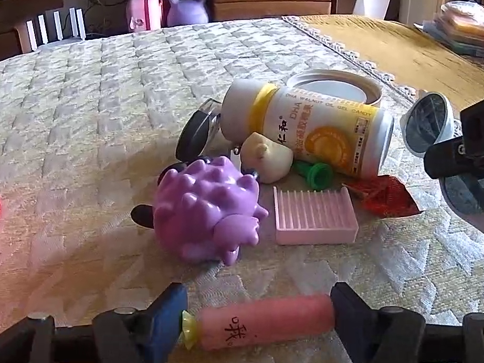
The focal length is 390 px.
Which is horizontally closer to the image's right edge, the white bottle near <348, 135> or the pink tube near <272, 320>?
the white bottle
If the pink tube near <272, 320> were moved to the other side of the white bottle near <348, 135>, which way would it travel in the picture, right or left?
right
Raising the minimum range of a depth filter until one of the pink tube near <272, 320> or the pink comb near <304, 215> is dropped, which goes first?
the pink tube
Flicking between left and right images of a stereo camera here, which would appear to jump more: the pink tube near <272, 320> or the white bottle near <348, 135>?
the pink tube
